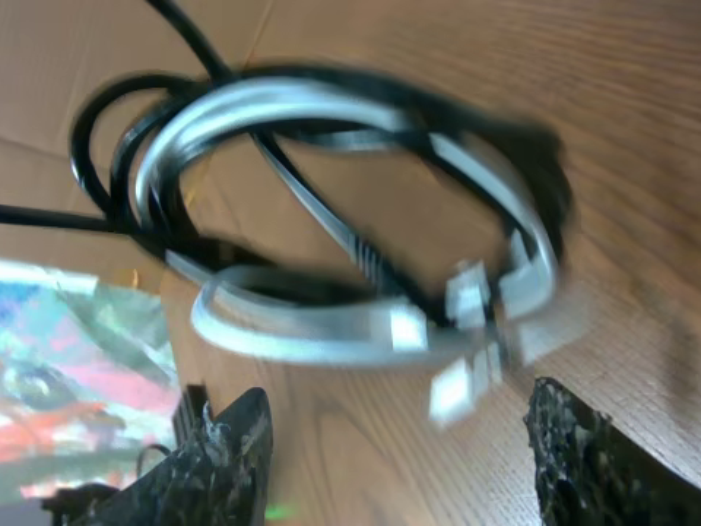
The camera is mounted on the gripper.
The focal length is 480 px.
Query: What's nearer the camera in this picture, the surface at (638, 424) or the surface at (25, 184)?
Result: surface at (638, 424)
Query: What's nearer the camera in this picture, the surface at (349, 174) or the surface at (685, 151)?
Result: surface at (685, 151)
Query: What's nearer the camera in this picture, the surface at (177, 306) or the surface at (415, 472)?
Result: surface at (415, 472)
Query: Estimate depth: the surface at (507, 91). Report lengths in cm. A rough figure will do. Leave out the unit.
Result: 32
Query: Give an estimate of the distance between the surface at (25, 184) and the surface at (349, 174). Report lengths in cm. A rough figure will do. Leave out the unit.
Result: 61
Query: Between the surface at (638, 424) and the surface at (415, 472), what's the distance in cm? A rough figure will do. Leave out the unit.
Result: 15
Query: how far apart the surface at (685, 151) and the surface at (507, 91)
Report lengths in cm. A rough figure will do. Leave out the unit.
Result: 13
